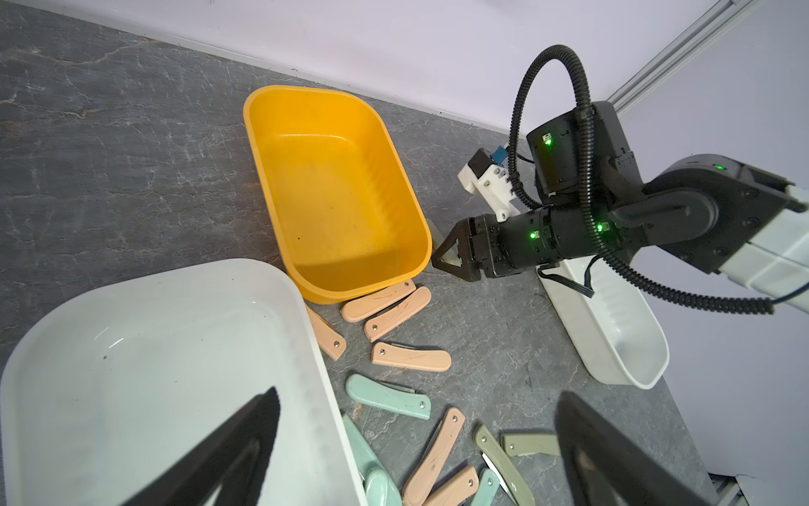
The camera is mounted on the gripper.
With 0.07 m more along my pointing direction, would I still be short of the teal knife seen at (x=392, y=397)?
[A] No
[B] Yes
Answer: B
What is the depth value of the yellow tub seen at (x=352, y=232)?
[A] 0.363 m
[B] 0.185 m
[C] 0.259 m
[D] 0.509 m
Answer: A
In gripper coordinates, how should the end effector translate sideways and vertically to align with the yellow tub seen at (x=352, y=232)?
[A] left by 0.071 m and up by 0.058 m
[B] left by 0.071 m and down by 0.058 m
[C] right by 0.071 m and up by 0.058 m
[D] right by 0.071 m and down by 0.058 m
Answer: B
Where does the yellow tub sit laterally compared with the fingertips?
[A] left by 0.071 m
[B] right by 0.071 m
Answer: A
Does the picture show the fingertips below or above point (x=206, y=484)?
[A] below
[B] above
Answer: B
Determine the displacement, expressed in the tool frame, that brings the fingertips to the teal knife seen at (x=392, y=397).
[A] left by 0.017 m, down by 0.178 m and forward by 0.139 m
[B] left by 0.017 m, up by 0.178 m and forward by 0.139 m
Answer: A
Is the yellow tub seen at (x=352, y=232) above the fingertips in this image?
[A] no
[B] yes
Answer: B
